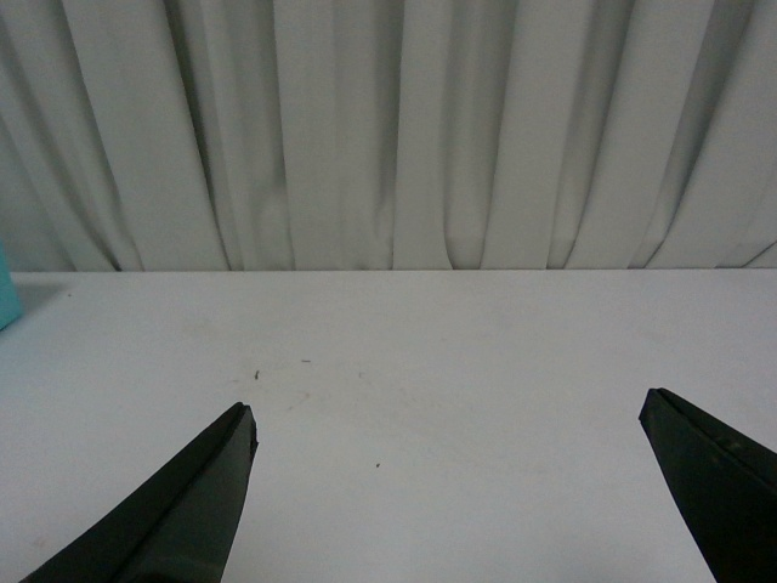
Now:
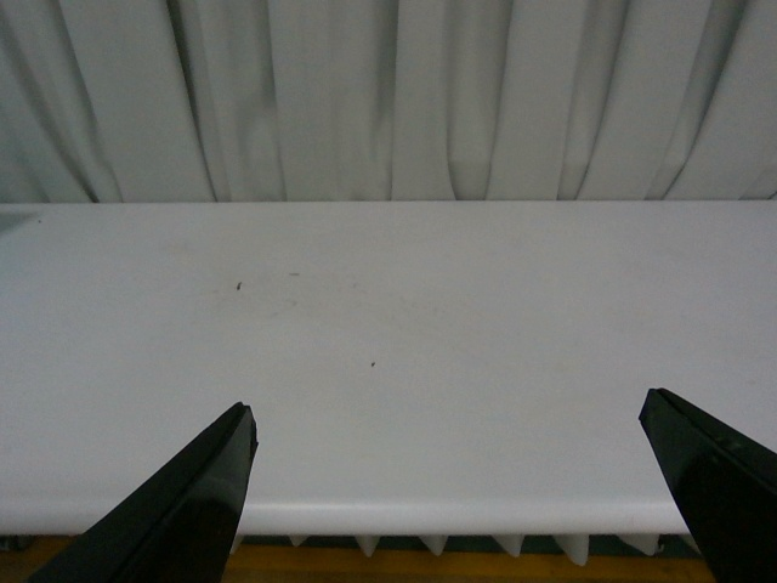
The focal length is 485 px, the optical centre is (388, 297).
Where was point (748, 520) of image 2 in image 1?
on the gripper
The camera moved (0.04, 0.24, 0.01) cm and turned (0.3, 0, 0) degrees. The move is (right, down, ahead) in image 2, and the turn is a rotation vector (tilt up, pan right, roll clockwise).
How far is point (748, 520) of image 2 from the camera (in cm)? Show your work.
Same point in image 1: it moves with the camera, so can't triangulate
Depth by eye ≈ 7.3 cm
